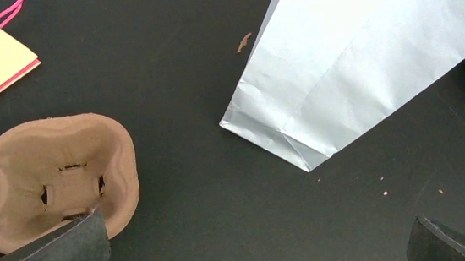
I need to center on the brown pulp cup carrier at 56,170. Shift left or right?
The answer is left.

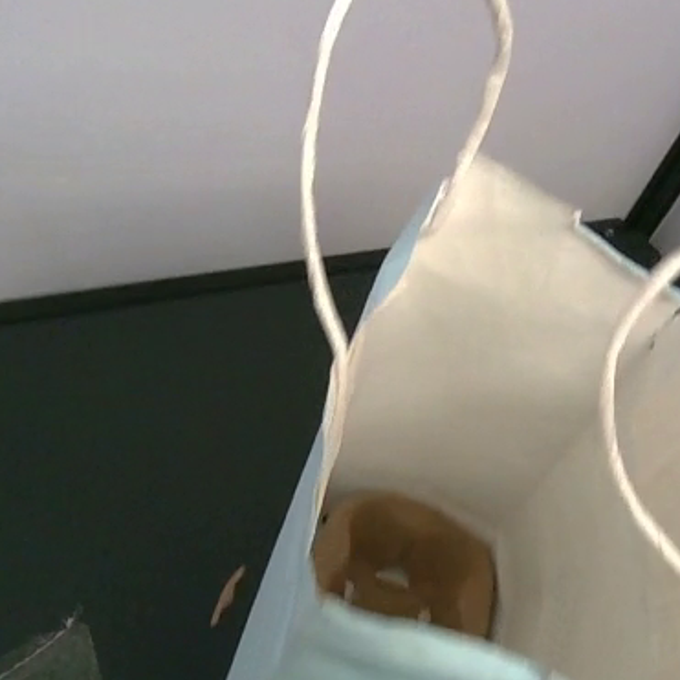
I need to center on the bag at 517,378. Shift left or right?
The answer is right.

